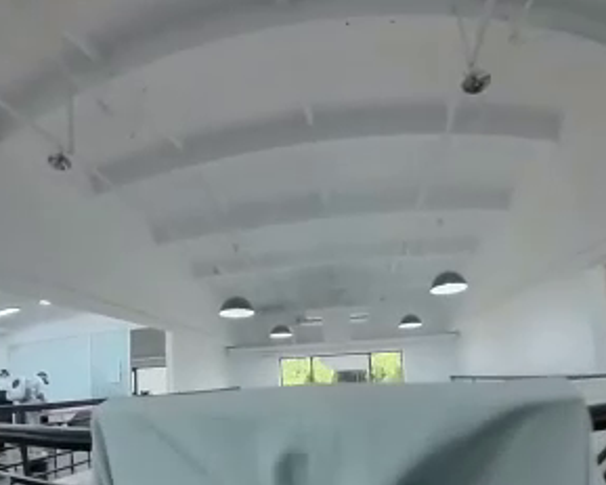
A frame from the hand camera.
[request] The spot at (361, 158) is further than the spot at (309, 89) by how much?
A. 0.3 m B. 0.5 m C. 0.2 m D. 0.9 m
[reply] D
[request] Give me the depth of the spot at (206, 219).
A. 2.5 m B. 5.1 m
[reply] B
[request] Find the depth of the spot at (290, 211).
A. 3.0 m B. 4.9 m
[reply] B
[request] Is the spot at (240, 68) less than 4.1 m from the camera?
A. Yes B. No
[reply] A
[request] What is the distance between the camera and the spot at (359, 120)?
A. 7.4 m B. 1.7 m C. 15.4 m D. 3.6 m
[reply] D
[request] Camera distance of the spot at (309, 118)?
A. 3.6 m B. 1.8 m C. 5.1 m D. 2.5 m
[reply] A
